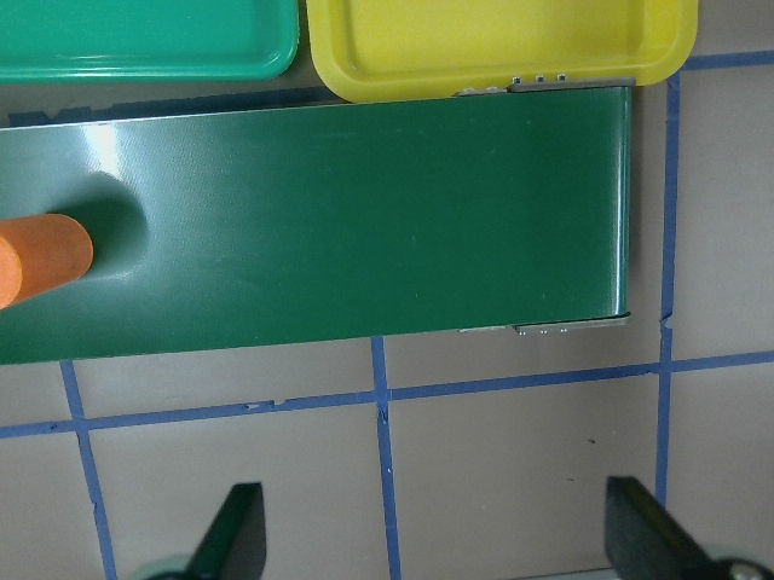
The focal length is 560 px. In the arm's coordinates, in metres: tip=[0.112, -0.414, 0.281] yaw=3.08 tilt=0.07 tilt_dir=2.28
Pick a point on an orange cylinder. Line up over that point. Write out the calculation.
Orange cylinder: pixel (46, 250)
Where the gripper would land: (393, 328)
Error right in the picture ≈ -0.193 m
Error up in the picture ≈ 0.061 m
Picture right, in the arm's axes = (cos(yaw), sin(yaw)) = (cos(3.08), sin(3.08)) = (-0.998, 0.062)
Picture up, in the arm's axes = (-sin(yaw), cos(yaw)) = (-0.062, -0.998)
Move = error right × picture right + error up × picture up = -0.193 × (-0.998, 0.062) + 0.061 × (-0.062, -0.998) = (0.189, -0.073) m
Target = tip + move = (0.112, -0.414) + (0.189, -0.073) = (0.301, -0.487) m
Distance to move = √(0.189² + (-0.073)²) = 0.203 m
Lined up to begin with (within 0.02 m)? 0.203 ≥ 0.02, so no
